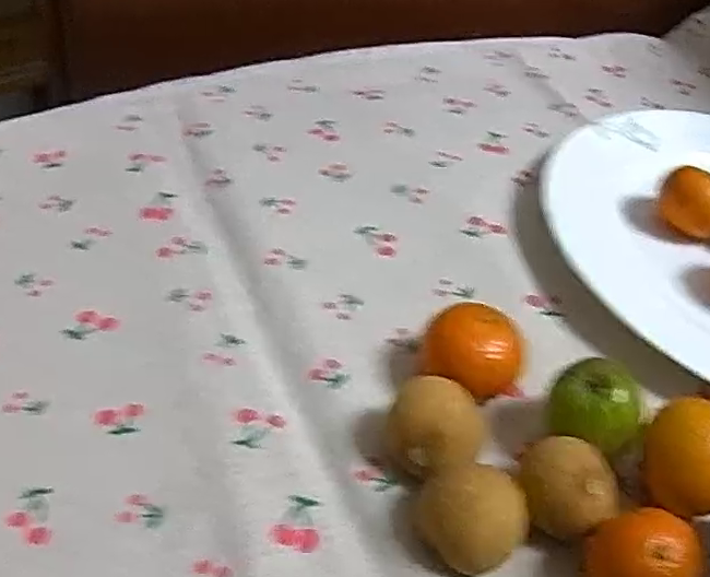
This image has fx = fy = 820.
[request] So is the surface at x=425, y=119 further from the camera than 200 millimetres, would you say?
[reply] Yes
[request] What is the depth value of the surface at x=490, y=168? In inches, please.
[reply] 13.9 inches
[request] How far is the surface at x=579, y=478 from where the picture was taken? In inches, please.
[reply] 8.1 inches
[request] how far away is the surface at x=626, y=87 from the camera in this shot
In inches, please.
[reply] 17.0 inches
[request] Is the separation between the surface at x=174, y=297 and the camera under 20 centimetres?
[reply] No
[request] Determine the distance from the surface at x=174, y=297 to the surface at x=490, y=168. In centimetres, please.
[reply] 15.3 centimetres
